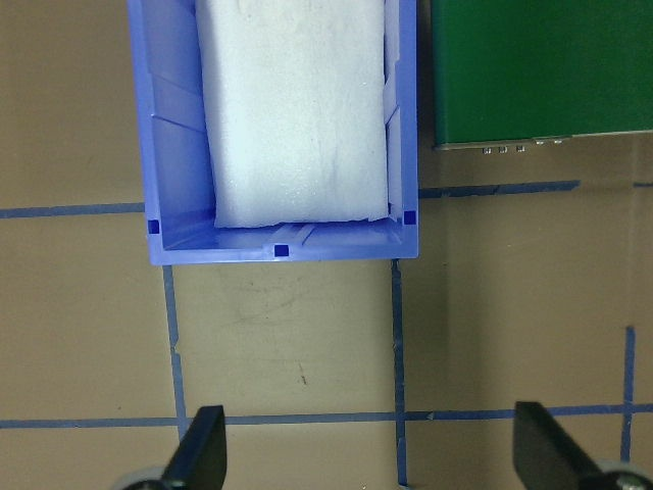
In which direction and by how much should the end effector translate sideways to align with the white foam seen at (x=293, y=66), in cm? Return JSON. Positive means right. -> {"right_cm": -4.8}
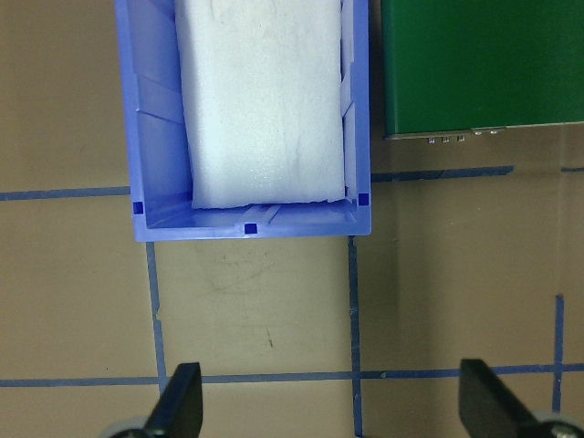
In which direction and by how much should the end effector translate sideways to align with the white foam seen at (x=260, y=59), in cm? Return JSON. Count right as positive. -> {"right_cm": -5.0}
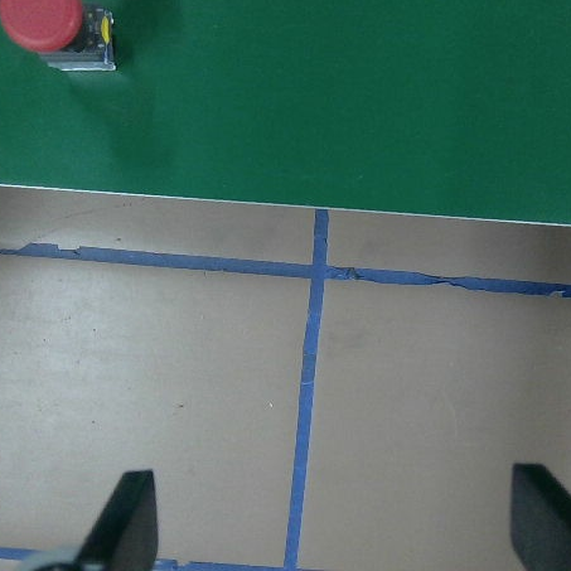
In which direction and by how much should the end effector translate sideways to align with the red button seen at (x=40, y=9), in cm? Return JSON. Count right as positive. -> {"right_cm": -13.3}
